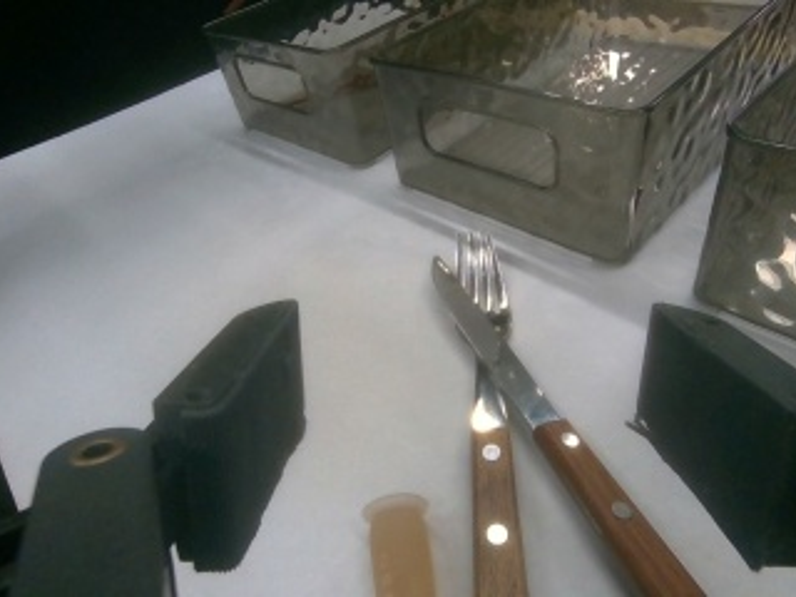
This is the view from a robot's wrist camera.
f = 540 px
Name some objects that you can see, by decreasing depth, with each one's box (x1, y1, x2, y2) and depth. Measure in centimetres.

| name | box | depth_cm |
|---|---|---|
| gray translucent plastic bin | [204, 0, 473, 164] | 33.7 |
| tan cylindrical object | [363, 493, 435, 597] | 15.6 |
| fork with wooden handle | [455, 231, 527, 597] | 15.5 |
| knife with wooden handle | [433, 256, 704, 597] | 14.8 |

